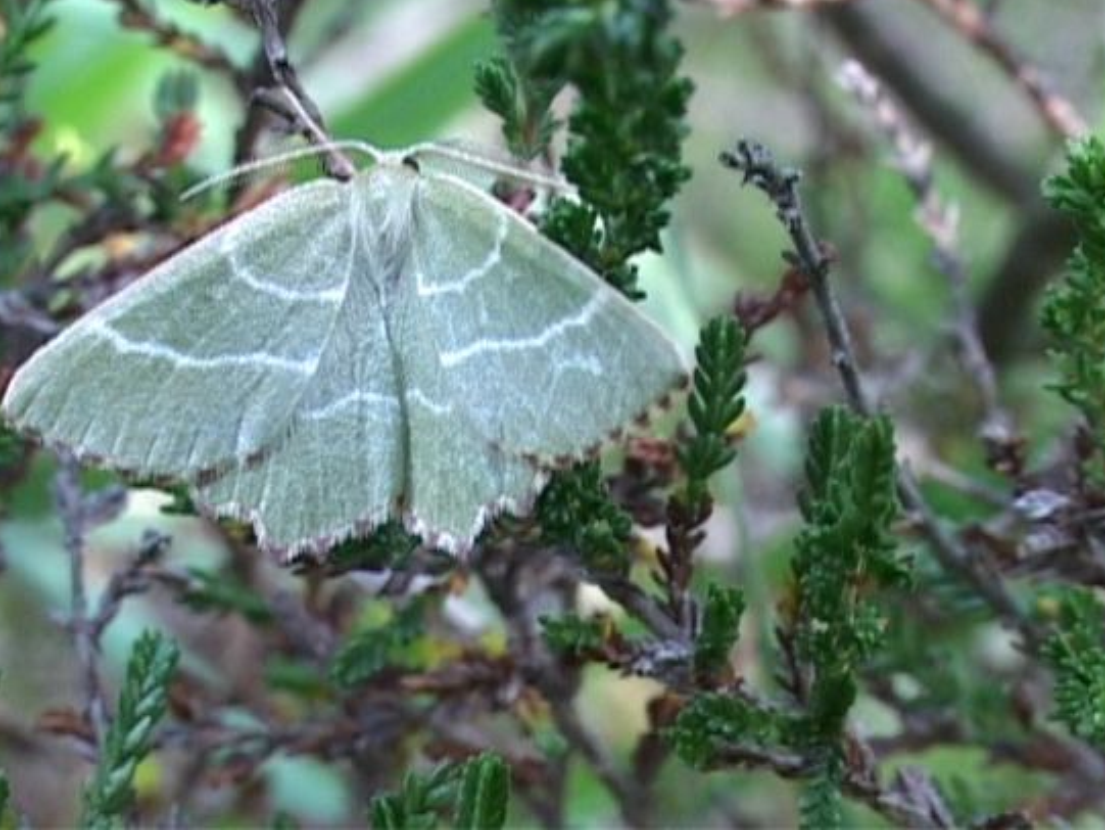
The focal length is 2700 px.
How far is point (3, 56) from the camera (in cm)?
13.4
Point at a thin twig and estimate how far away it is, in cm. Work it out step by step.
Pixel: (854, 383)
Opposite edges: (740, 142), (1026, 644)
Apparent span = sqrt((1026 - 740)**2 + (644 - 142)**2) = 578 px
True span ~ 2.4 cm
Depth = focal length * true span / apparent span = 2700 * 2.4 / 578 = 11.2 cm
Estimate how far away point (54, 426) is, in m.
0.11
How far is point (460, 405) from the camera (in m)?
0.11
